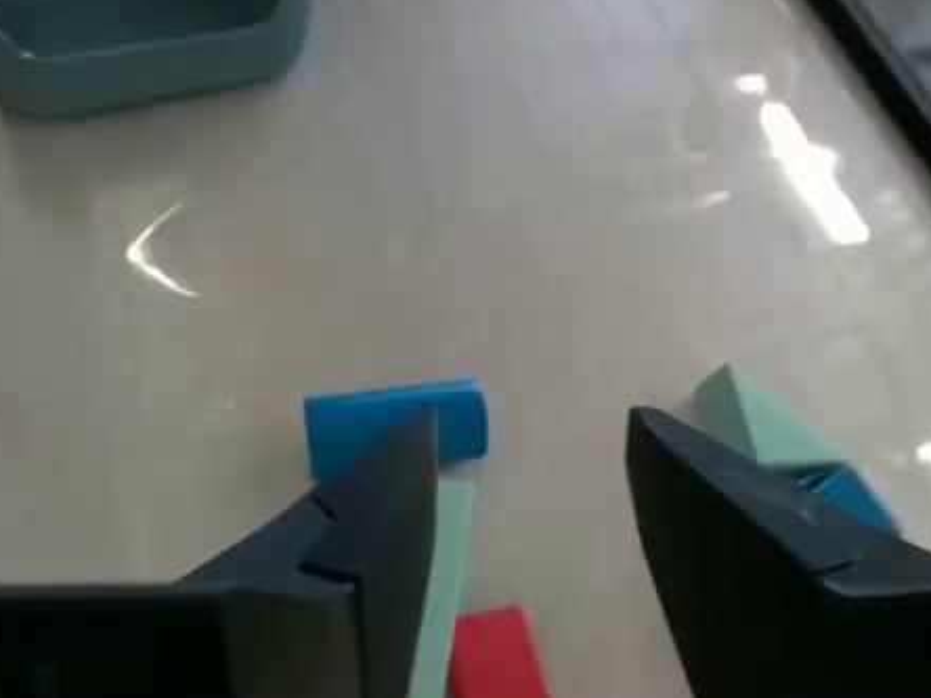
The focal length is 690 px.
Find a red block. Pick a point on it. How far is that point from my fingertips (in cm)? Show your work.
Where the fingertips would meet: at (551, 443), depth ~ 10.9 cm
Red block: at (500, 659), depth ~ 21.7 cm
Forward = object depth - fingertip depth = 21.7 - 10.9 = 10.8 cm
Right of the fingertips ~ -0.6 cm
Down from the fingertips ~ 8.7 cm
Straight-line distance = sqrt(forward**2 + right**2 + down**2) = sqrt(10.8**2 + (-0.6)**2 + 8.7**2) = 13.9 cm
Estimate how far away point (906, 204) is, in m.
0.374
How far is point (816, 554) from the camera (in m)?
0.064
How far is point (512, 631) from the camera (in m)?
0.223
